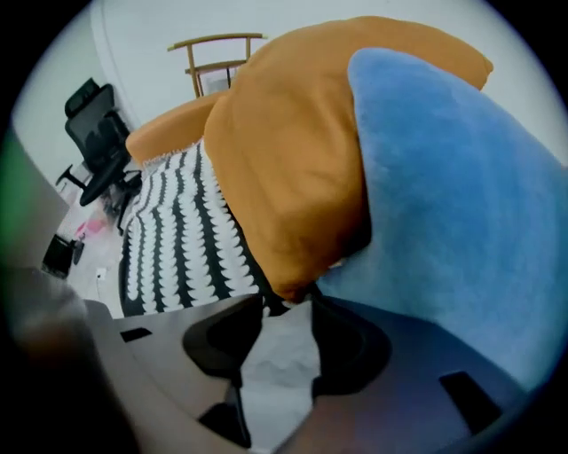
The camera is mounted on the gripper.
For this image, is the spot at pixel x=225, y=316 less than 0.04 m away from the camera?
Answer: no
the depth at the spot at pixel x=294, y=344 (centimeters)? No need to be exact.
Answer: 15
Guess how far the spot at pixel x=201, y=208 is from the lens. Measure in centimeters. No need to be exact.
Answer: 25
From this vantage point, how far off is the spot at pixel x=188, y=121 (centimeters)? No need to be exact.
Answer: 36
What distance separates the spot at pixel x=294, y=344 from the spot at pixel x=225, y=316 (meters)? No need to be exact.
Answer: 0.16
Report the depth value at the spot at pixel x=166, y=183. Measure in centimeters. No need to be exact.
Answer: 29
